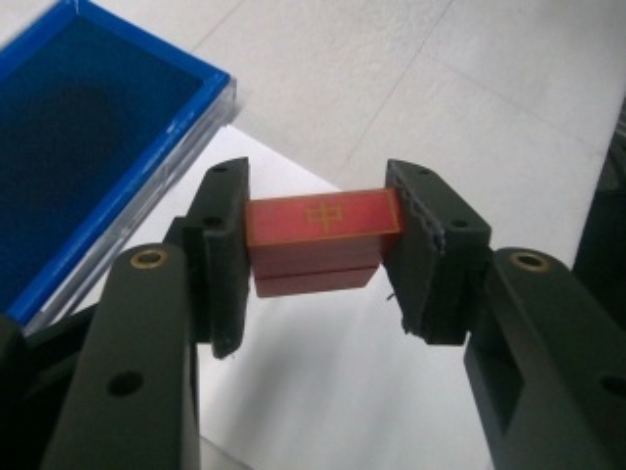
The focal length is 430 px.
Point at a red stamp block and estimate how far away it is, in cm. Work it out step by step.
Location: (323, 237)
Opposite edges: (249, 249), (395, 236)
Span in pixels = sqrt((395 - 249)^2 + (249 - 236)^2) = 147 px
Real span ≈ 3.4 cm
Depth = focal length * real span / span in pixels = 430 * 3.4 / 147 = 9.9 cm
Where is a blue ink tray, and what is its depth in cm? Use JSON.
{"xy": [20, 177], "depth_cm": 15.2}
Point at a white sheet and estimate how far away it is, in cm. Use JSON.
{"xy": [333, 382], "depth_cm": 14.9}
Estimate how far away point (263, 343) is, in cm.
15.2
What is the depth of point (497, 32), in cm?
23.6
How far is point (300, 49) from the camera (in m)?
0.211
